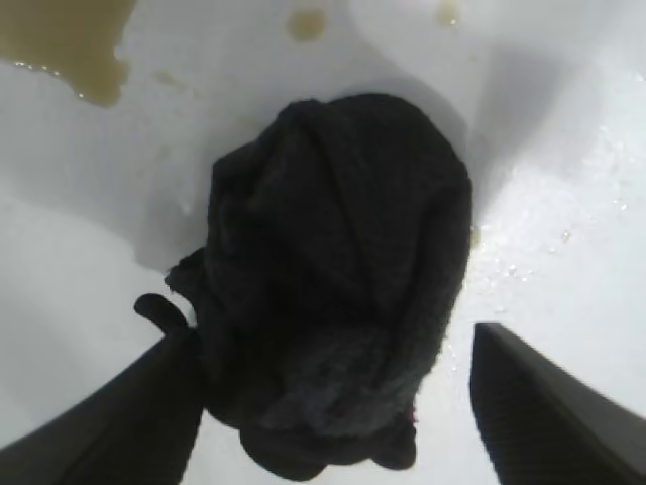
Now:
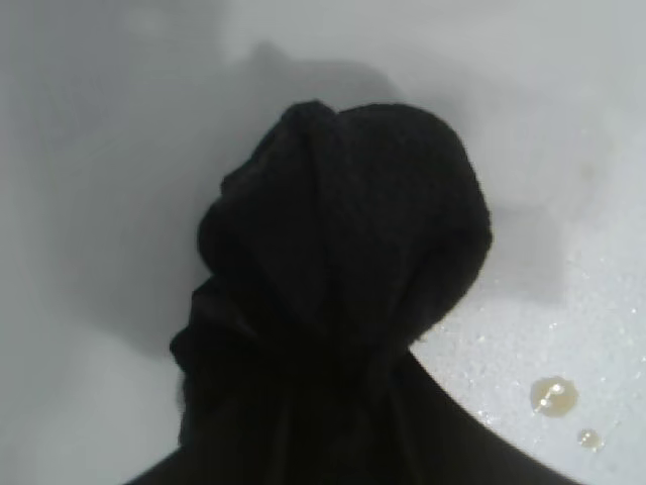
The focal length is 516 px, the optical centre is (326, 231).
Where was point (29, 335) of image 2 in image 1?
out of view
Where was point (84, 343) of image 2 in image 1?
out of view
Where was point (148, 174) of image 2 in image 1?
out of view
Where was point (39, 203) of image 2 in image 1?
out of view
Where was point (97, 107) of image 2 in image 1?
out of view
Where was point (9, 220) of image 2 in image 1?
out of view
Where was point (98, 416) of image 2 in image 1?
out of view
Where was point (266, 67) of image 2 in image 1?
out of view
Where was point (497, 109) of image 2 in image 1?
out of view
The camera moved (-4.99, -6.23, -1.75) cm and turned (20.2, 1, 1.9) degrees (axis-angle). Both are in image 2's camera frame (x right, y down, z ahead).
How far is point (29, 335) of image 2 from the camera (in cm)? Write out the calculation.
Same point in image 1: out of view, so can't triangulate
Depth by eye ~ 14.6 cm
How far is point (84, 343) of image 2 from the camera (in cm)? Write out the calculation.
Same point in image 1: out of view, so can't triangulate
Depth by eye ~ 14.5 cm
